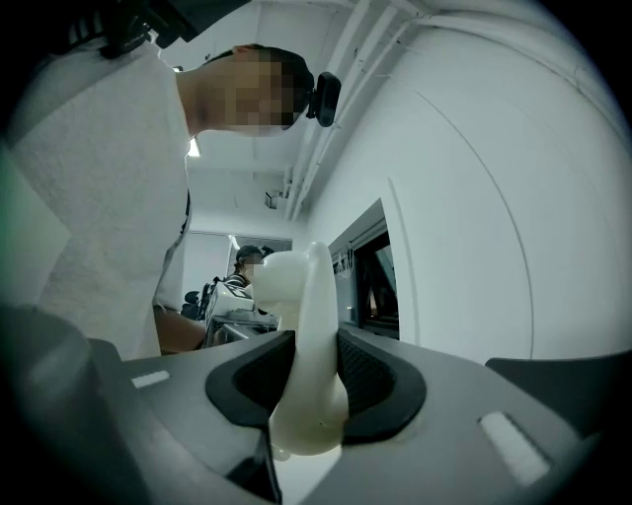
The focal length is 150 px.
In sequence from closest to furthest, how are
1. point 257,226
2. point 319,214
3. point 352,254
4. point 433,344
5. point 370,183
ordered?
point 433,344 → point 370,183 → point 352,254 → point 319,214 → point 257,226

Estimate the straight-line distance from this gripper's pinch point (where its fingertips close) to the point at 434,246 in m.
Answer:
0.682

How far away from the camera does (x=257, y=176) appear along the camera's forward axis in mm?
3068

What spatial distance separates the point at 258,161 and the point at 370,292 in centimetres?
288.0

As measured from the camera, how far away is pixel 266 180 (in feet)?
10.283

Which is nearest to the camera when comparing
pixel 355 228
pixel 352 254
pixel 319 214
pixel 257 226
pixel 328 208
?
pixel 355 228

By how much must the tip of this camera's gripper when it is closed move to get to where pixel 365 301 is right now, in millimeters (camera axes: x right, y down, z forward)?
(509, 437, 1311)

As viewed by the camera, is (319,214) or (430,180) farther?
(319,214)

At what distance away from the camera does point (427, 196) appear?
0.585 m

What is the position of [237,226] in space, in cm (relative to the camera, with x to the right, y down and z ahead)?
(-157.4, -53.0, 277.3)

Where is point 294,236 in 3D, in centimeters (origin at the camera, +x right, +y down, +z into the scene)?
(-43.3, -33.8, 302.3)

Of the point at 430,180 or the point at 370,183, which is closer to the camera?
the point at 430,180

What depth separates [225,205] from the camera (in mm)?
2790

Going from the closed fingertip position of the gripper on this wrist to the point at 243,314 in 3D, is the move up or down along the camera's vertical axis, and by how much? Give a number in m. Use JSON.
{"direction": "down", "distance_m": 0.041}

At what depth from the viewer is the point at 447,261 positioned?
0.477m

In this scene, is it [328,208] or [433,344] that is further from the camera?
[328,208]

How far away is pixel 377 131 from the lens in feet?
3.159

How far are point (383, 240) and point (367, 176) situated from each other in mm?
551

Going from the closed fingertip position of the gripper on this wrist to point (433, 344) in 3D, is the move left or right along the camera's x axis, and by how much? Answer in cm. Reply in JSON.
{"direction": "right", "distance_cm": 49.2}

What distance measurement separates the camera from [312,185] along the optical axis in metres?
2.711

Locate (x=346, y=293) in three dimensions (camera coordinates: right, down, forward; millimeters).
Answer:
(341, 461, 1631)

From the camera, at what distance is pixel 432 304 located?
0.516 metres

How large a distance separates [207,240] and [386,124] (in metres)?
3.321

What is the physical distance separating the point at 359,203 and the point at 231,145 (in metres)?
2.544

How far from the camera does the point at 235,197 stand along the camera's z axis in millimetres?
2882

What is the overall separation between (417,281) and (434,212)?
1.059ft

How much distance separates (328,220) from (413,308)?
57.61 inches
